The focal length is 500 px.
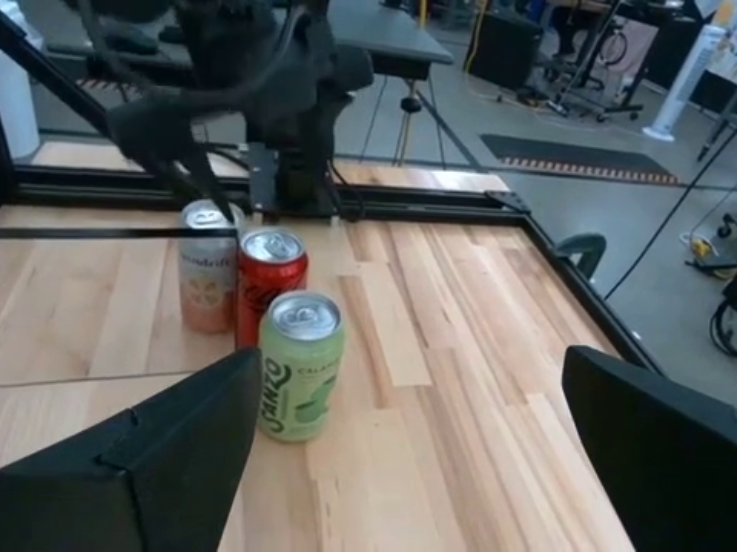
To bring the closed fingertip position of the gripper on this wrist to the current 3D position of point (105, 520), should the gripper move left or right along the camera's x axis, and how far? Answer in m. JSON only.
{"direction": "left", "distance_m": 0.041}

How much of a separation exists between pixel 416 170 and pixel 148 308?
53.2 centimetres

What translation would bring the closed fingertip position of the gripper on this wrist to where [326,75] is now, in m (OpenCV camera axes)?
(-0.041, -0.159, 0.238)

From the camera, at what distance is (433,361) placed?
52.9 centimetres

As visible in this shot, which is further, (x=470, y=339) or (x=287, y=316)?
(x=470, y=339)

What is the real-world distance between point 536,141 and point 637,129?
4.646 ft

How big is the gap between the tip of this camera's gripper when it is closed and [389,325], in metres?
0.453

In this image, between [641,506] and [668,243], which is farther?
[668,243]

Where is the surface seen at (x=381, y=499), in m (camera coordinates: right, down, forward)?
(0.011, 0.179, 0.395)

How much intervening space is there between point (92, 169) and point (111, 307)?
274mm

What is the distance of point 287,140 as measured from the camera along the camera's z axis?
2.058 feet

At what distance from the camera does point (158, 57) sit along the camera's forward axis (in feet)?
3.177

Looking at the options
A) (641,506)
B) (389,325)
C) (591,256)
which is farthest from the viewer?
(591,256)

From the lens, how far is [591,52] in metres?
4.466

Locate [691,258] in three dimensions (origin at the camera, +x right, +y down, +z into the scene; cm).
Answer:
(176.0, -9.6, 266.3)

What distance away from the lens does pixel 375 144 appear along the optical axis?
304.8 cm

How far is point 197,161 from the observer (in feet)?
1.101

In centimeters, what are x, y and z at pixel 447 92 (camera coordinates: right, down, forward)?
(67.9, -157.3, 425.3)

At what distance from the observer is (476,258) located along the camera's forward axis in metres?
0.704

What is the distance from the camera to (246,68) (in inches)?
12.21

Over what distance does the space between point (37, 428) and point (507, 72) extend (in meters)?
5.038

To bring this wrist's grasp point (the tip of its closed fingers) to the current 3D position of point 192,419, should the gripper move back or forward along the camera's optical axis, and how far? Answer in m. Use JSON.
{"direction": "back", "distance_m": 0.035}

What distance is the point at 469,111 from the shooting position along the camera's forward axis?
155.62 inches

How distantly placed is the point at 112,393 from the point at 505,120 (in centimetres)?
402.4

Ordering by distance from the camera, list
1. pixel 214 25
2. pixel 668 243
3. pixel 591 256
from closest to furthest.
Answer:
1. pixel 214 25
2. pixel 591 256
3. pixel 668 243

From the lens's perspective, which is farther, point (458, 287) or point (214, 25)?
point (458, 287)

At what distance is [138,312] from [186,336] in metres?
0.061
